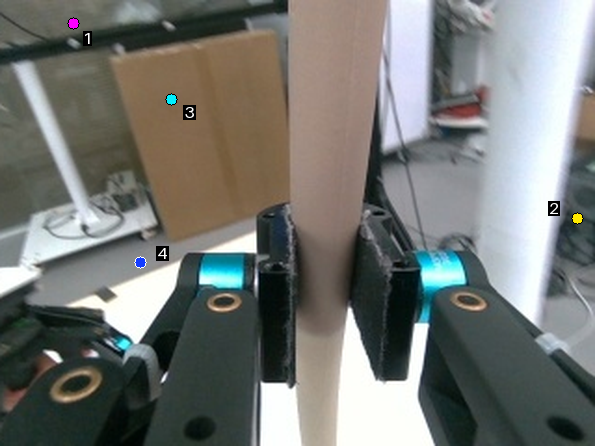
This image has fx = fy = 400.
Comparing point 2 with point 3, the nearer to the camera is point 2.
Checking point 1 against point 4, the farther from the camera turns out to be point 4.
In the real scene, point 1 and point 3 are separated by 0.46 metres, point to point.
